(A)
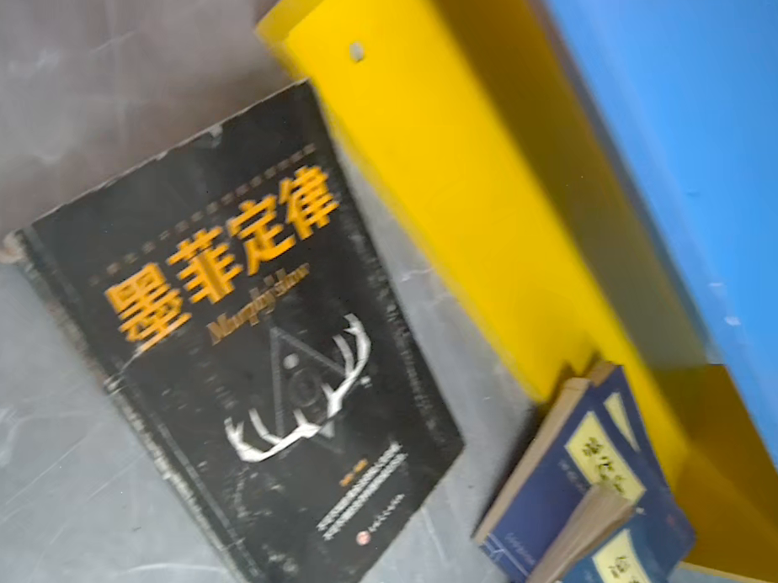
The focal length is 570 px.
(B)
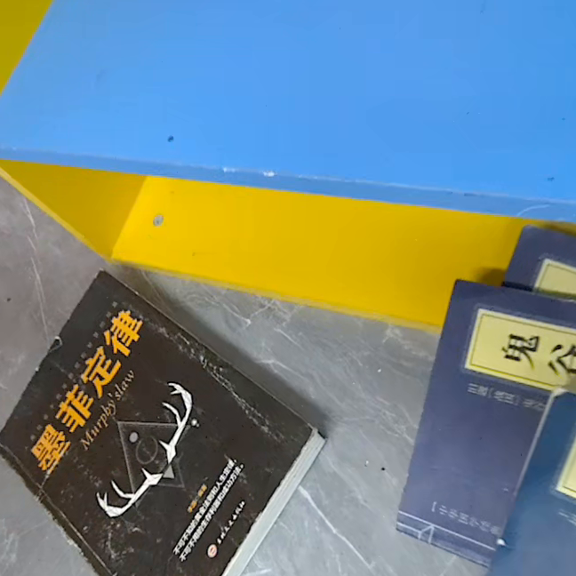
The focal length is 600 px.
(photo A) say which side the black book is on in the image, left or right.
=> left
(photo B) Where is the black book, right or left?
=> left
